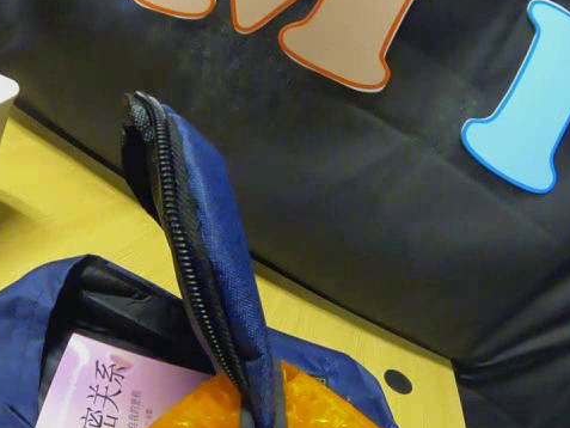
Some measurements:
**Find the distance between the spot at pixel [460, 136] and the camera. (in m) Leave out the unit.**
0.45

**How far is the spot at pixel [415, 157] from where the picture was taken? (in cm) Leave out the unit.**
46

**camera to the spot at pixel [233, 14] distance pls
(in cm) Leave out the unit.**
41

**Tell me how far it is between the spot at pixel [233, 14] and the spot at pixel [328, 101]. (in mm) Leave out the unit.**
172

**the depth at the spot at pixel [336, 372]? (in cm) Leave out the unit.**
33

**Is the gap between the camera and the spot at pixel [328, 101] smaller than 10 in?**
No.

